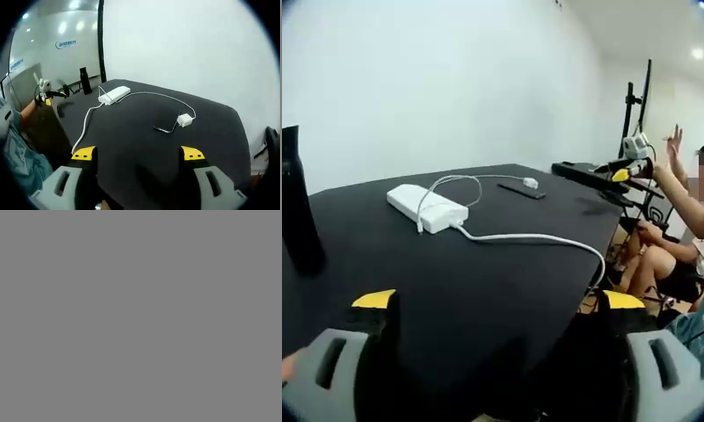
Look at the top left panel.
The spot at pixel (110, 75) is more remote from the camera than the table near (210, 132) by 753 mm.
The estimated depth of the power strip near (114, 94) from the camera is 534 mm.
The distance of the spot at pixel (71, 83) from the table near (210, 132) is about 1197 mm.
The camera sees the spot at pixel (167, 142) at a depth of 264 mm.
